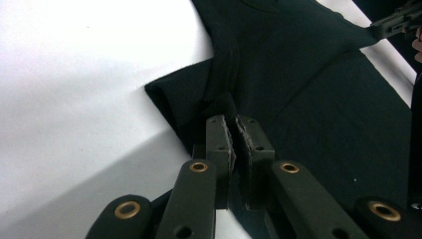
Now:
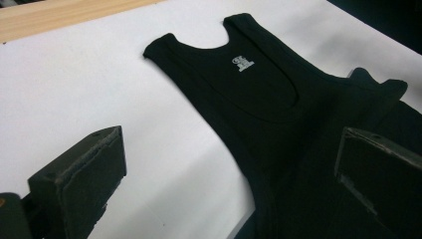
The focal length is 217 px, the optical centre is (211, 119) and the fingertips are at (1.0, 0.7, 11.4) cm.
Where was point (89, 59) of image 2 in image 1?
out of view
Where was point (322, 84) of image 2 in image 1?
[301, 0]
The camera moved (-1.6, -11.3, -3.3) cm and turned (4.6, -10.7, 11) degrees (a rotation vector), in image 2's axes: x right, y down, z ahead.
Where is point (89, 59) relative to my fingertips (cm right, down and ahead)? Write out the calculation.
Same point in image 1: out of view, so can't triangulate
Depth by eye ≈ 24.2 cm
Right of the camera ≈ -13.8 cm
Down from the camera ≈ -6.8 cm
From the fingertips = (right, down, depth) - fingertips = (-13.8, -6.8, 24.2) - (1.0, 0.7, 11.4) = (-14.8, -7.5, 12.8) cm
Between the fingers? no
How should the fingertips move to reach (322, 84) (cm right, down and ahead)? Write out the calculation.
Same point in image 1: (301, 0)
Lens distortion: small
Without the rotation = (301, 0) rotated by (-4.6, 10.7, -11) degrees = (322, -7)
Parallax in y = -7 - 84 = -91 px
Pixels from centre = -7 - 119 = -126 px
Depth = (focal length * move down - pixels from centre * move ahead) / parallax = (217 * (-11.3) - (-126) * (-3.3)) / (-91) = (-2452.1 - 415.8) / (-91) = -2867.9 / (-91) = 31.5 cm
Right of the camera ≈ 16.4 cm
Down from the camera ≈ -5.2 cm
From the fingertips = (right, down, depth) - fingertips = (16.4, -5.2, 31.5) - (1.0, 0.7, 11.4) = (15.4, -5.9, 20.1) cm
Between the fingers? no
